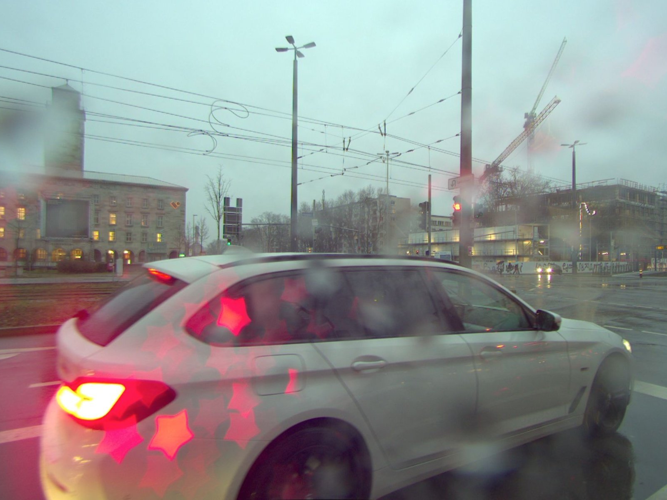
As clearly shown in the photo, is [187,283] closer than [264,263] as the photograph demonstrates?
Yes

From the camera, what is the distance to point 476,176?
48.8ft

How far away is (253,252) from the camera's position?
2.44m

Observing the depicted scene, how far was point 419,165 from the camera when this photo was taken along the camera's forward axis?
15.5 meters

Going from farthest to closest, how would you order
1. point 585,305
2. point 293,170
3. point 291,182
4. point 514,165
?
1. point 293,170
2. point 291,182
3. point 514,165
4. point 585,305

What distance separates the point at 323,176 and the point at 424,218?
8.57 meters

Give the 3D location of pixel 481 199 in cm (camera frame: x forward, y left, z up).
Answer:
(1485, -528, 175)

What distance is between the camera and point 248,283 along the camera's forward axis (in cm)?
217

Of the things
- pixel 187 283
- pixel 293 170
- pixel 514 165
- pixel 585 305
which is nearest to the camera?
pixel 187 283

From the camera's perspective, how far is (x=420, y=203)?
51.9ft

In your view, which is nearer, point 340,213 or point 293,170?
point 340,213

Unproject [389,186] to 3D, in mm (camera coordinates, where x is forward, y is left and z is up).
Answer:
(15794, -2136, 2364)

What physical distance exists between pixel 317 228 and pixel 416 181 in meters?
9.29

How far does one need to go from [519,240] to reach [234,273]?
8179 cm

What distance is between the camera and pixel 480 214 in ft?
49.3

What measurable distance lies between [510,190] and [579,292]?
12032 millimetres

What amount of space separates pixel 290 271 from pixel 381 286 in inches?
24.4

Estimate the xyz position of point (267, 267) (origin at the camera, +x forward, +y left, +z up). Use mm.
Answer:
(2186, 355, -89)

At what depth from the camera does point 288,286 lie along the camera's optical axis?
2.31m

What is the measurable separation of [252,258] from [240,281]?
0.15m

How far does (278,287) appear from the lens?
7.46 ft

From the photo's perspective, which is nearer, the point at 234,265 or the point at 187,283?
the point at 187,283

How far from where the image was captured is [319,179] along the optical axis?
2348cm
